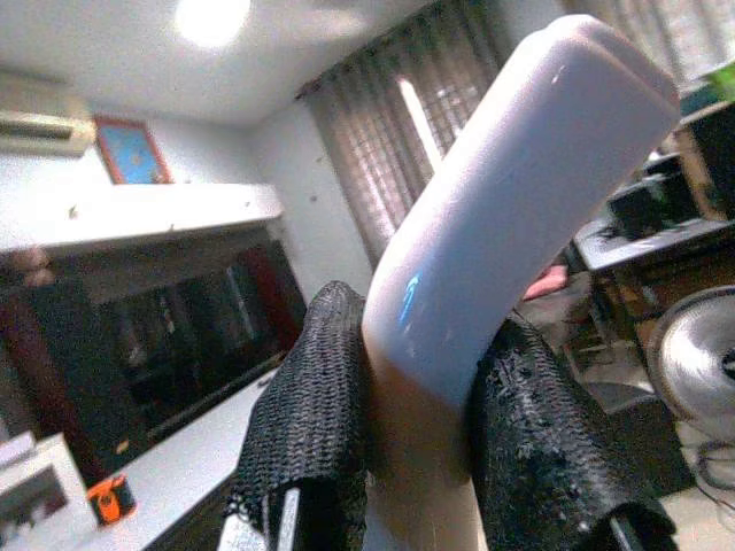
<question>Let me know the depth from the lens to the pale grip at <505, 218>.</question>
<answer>7 cm.</answer>
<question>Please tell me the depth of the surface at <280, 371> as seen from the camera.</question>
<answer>7 cm.</answer>
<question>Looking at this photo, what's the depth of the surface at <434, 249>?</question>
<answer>7 cm.</answer>
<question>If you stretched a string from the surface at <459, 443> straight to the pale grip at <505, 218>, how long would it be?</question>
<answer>4 cm.</answer>
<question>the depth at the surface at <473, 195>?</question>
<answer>7 cm.</answer>
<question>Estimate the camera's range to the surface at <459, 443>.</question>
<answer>7 cm.</answer>
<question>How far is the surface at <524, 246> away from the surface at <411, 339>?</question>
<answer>2 cm.</answer>
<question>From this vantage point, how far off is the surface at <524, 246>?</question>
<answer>7 cm.</answer>
